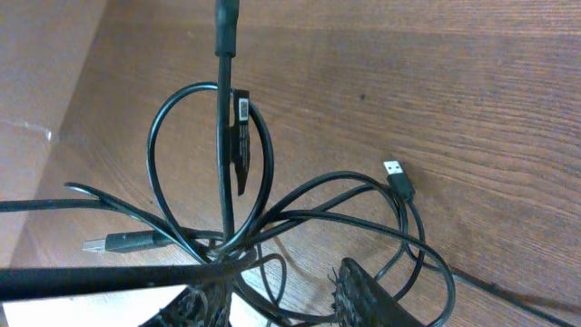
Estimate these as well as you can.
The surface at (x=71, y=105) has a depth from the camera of 644mm.
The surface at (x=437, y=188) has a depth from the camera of 207mm.
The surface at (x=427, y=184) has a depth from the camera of 211mm.
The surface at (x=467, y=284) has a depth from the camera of 185mm.
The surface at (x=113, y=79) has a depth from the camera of 551mm.
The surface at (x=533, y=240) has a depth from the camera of 172mm.
